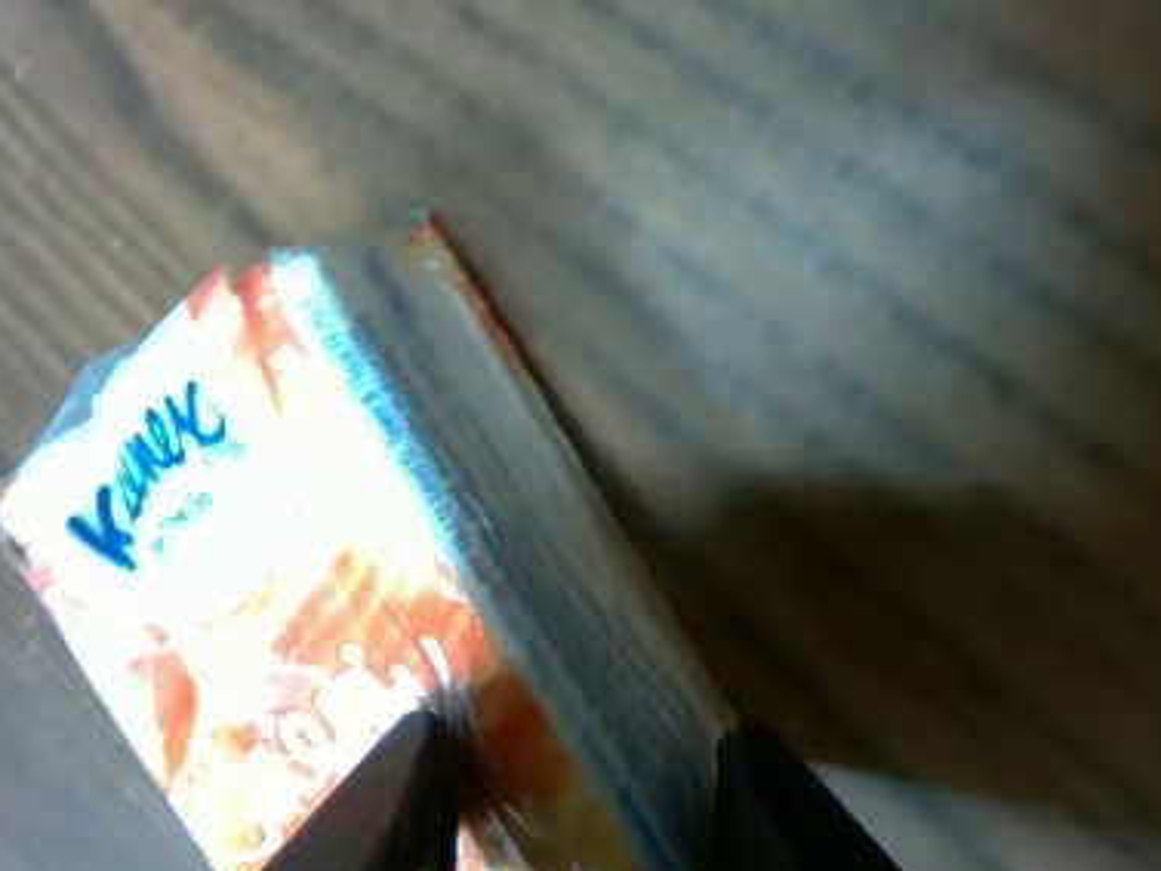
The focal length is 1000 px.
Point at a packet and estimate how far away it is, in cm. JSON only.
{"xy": [315, 546], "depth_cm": 9.1}
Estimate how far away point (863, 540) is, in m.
0.092
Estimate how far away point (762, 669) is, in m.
0.100
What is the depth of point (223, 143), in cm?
11.1
